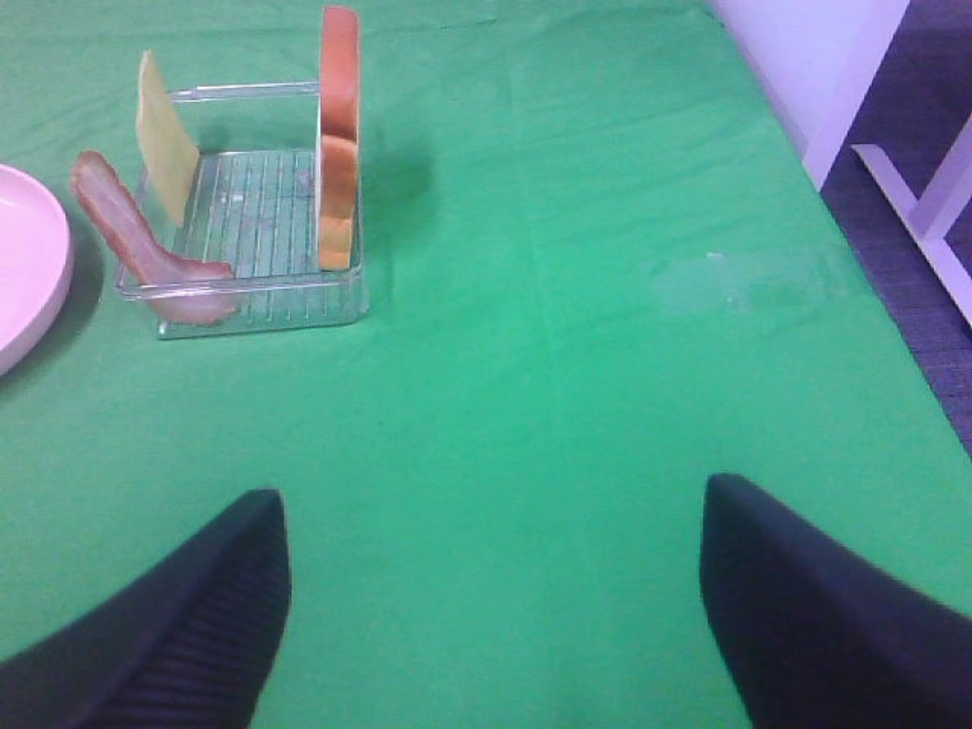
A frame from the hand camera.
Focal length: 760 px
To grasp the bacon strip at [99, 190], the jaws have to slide left.
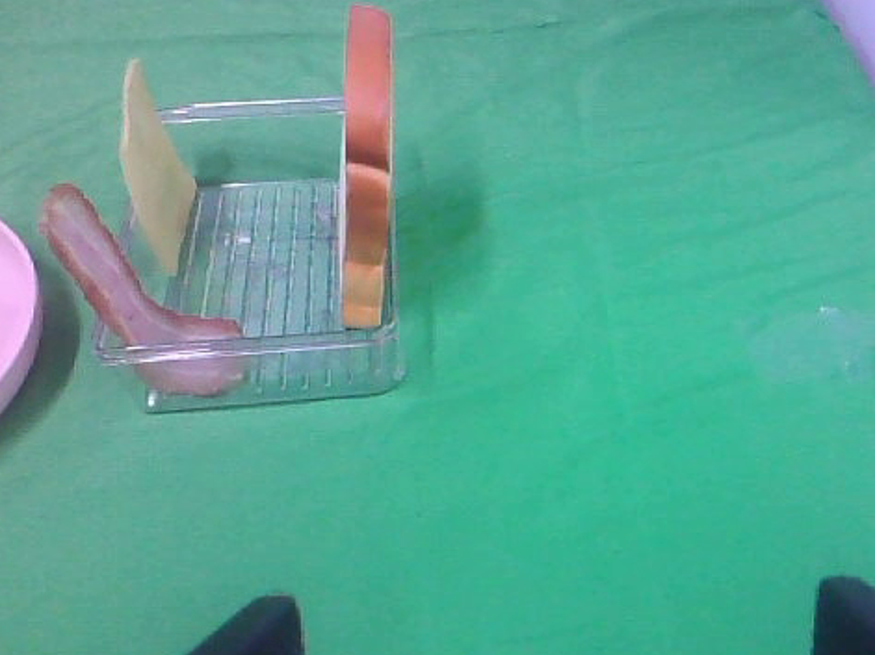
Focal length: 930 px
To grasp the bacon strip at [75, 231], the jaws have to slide left.
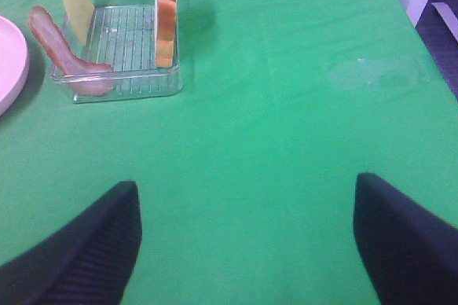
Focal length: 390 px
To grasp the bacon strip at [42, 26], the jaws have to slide left.
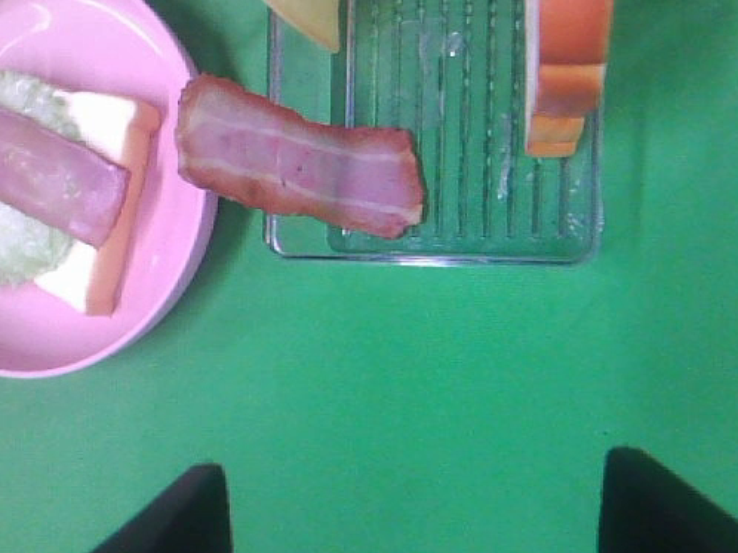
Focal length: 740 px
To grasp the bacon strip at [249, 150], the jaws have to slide left.
